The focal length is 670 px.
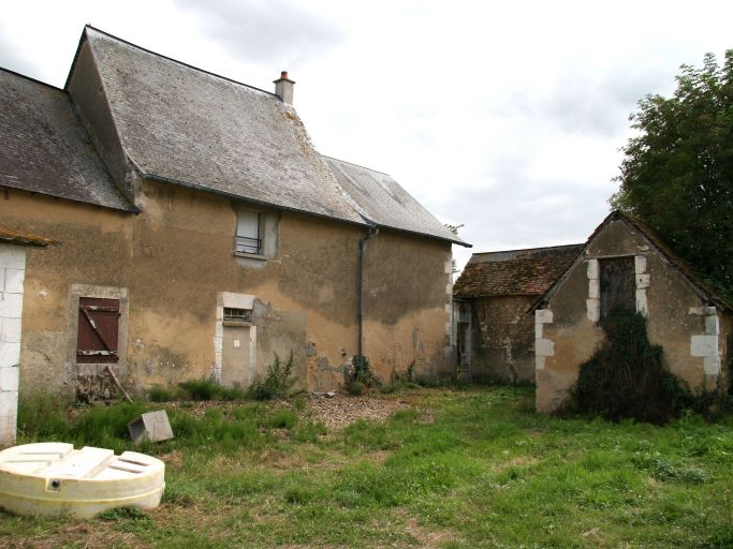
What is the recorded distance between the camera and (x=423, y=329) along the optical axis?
18606 mm

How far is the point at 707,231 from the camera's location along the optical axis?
13148mm

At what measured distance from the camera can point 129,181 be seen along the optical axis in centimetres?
1277

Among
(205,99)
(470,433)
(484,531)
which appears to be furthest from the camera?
(205,99)

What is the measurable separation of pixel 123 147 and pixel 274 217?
3.52 m

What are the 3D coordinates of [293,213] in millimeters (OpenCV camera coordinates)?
(-1663, -1382, 15207)

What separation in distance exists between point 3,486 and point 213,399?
715 cm

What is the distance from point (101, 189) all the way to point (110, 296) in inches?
79.9

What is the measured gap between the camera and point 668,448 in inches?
341

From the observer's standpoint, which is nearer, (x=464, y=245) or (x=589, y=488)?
(x=589, y=488)

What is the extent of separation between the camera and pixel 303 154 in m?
17.6

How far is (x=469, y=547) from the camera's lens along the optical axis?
5.34 meters

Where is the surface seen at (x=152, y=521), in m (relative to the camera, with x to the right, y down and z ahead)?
(-1.86, 2.15, 5.81)

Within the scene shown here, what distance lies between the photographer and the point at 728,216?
1295 centimetres

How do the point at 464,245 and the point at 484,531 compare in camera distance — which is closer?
the point at 484,531

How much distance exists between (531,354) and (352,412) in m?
7.75

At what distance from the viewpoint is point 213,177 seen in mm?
13852

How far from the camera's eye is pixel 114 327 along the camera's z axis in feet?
39.5

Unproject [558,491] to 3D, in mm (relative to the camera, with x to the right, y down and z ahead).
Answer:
(1939, 2193, 6726)

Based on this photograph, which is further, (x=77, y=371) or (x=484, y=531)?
(x=77, y=371)

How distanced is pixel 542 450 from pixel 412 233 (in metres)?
9.85

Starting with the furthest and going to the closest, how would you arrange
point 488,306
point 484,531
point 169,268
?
point 488,306 → point 169,268 → point 484,531

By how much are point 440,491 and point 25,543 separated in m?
3.82
